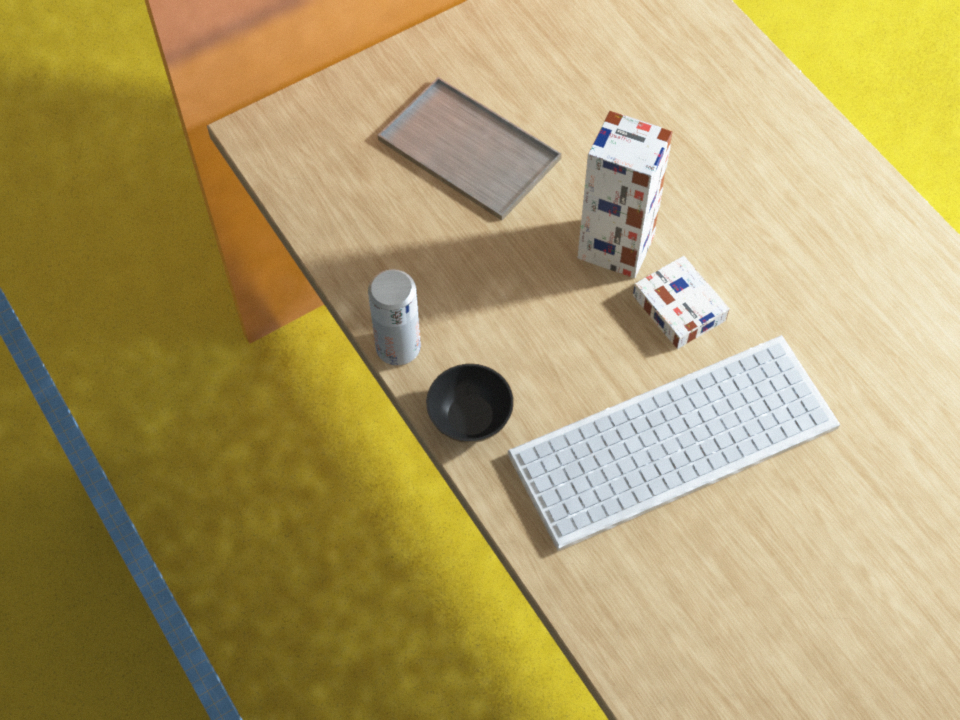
Say the depth of the can at (394, 317). Tell me briefly.
Approximately 1.58 m.

What distance is there between the bowl at (469, 403) and the box at (622, 193)? Tell me briefly.
0.30 m

the depth at the box at (622, 193)? Answer in a sentence.
Its depth is about 1.60 m.

Which is farther from the spot the photo was taken from, the keyboard at (670, 442) or point (11, 12)? Answer in a sentence.
It's point (11, 12).

The bowl at (469, 403) vs point (271, 318): is the first one farther from the camera? (Y/N)
N

